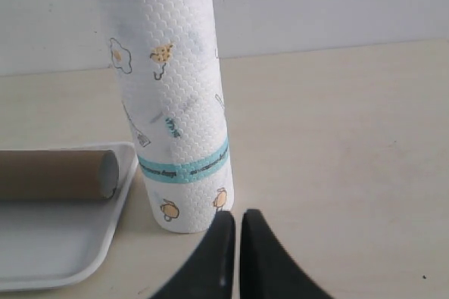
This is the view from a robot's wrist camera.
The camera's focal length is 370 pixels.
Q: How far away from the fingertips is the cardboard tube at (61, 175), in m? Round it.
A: about 0.31 meters
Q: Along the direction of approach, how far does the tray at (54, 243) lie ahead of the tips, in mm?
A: about 195 millimeters
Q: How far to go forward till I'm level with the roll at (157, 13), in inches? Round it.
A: about 6 inches
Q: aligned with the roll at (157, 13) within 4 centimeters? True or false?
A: false
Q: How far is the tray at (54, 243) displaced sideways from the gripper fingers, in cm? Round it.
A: left: 17 centimeters
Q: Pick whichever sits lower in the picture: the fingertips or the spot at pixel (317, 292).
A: the spot at pixel (317, 292)
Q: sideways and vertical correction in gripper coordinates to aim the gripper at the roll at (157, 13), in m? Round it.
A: left: 0.05 meters, up: 0.06 meters
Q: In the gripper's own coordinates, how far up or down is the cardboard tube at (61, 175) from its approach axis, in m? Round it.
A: down: 0.09 meters
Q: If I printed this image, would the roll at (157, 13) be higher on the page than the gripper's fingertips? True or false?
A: true
